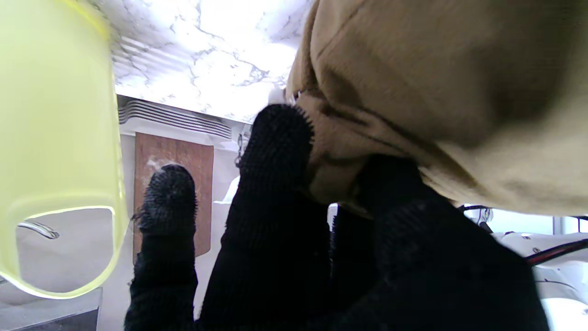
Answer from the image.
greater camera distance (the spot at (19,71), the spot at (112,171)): spot at (112,171)
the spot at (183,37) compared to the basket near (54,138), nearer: basket near (54,138)
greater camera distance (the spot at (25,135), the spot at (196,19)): spot at (196,19)
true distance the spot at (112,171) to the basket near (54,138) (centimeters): 5.0
